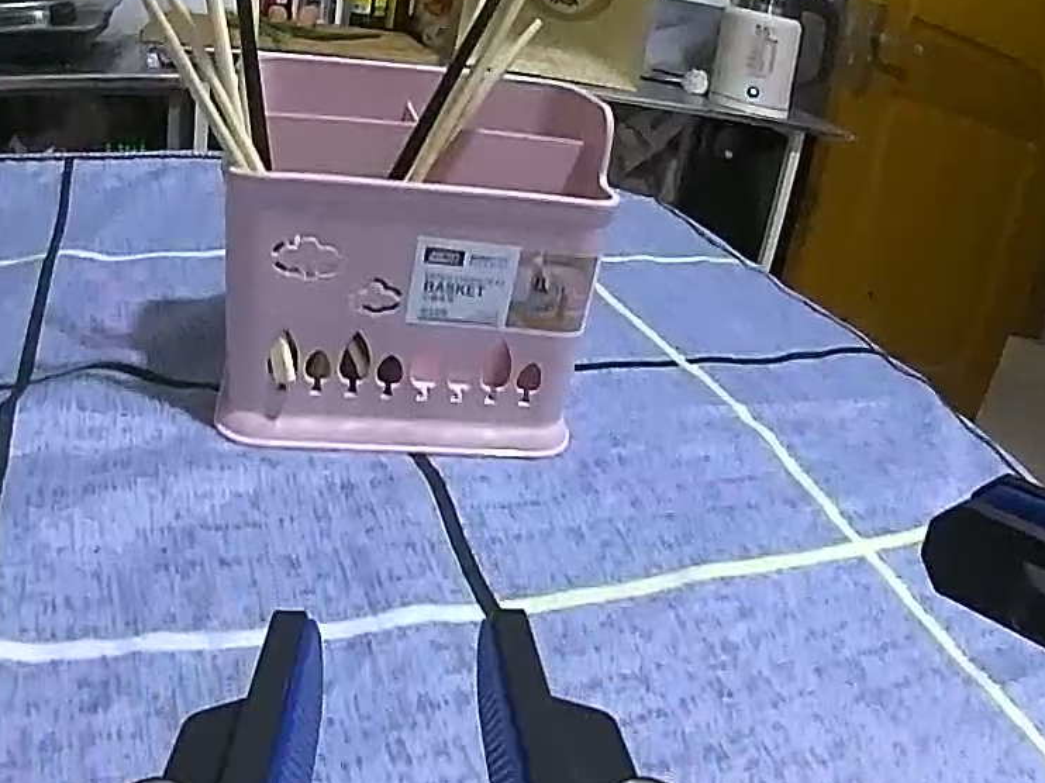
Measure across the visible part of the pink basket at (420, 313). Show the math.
True size ~ 13.8 cm
Edges: (225, 245), (595, 275)
Apparent size = sqrt((595 - 225)**2 + (275 - 245)**2) = 371 px
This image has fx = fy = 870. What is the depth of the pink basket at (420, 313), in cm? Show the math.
Distance = focal length * true size / apparent size = 870 * 13.8 / 371 = 32.4 cm
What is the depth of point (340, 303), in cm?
31.9
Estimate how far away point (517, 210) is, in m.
0.303
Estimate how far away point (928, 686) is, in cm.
25.4
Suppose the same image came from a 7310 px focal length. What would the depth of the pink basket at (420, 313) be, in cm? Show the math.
Distance = focal length * true size / apparent size = 7310 * 13.8 / 371 = 271.9 cm
